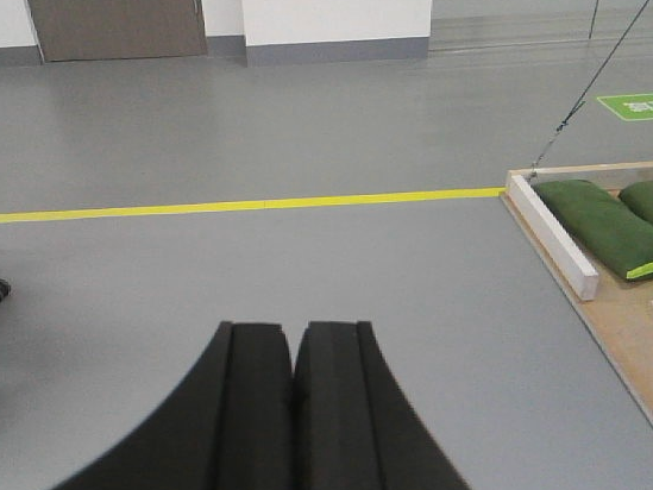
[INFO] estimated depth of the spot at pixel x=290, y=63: 3.11 m
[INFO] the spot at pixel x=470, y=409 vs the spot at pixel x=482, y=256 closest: the spot at pixel x=470, y=409
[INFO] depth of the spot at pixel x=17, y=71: 3.17 m
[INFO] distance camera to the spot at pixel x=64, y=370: 1.34 m
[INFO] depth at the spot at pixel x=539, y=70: 2.85 m
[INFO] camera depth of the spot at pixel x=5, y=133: 2.46 m
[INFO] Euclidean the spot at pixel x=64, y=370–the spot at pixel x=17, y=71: 2.49 m
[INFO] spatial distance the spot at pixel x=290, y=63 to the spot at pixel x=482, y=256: 1.88 m
